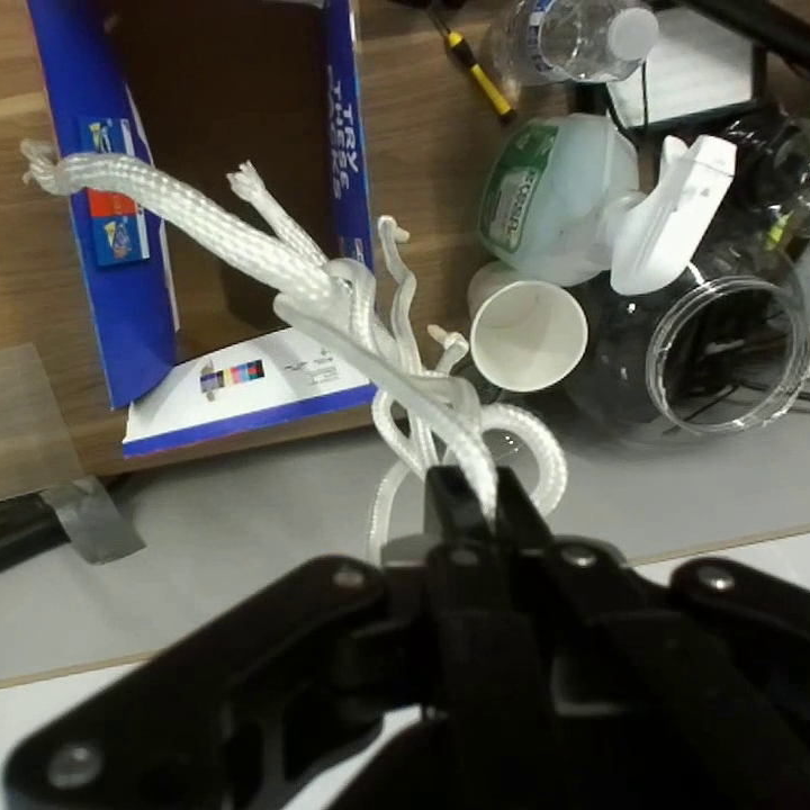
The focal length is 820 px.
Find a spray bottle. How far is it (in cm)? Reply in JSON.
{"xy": [557, 203], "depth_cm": 56.4}
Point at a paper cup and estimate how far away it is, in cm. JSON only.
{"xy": [528, 338], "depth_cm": 64.8}
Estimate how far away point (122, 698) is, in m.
0.095
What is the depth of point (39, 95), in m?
0.634
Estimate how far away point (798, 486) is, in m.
0.629
